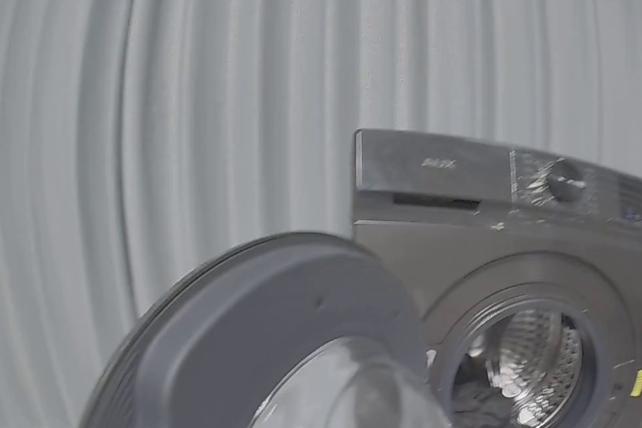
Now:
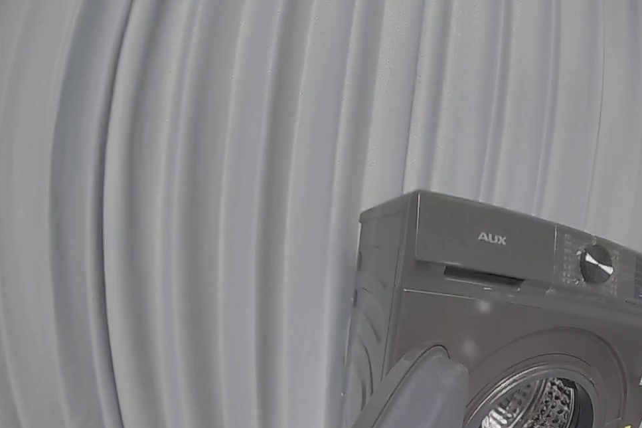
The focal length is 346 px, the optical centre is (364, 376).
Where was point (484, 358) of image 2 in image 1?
[450, 288]
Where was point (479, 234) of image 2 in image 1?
[425, 160]
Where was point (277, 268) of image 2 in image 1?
hidden
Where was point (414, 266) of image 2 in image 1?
[360, 197]
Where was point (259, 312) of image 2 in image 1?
hidden
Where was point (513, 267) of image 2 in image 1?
[467, 190]
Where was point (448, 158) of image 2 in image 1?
[441, 121]
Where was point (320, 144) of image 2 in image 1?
[312, 123]
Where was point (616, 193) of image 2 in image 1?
[628, 141]
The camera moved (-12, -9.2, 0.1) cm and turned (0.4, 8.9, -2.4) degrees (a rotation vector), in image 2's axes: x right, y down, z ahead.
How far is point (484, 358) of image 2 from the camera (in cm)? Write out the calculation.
In image 1: (450, 288)
Lens distortion: small
With the camera's turn undone = (450, 288) rotated by (-0.4, -8.9, 2.4) degrees = (398, 295)
Shift in x = 398 - 484 = -86 px
Pixels from centre = 398 - 364 = 34 px
Depth = (focal length * move right - pixels from centre * move ahead) / shift = (346 * (-12) - 34 * 0.1) / (-86) = (-4152 - 3.4) / (-86) = -4155.4 / (-86) = 48.3 cm
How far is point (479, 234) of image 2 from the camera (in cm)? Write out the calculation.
In image 1: (425, 160)
Lens distortion: too large to triangulate
Depth ≈ 41.1 cm
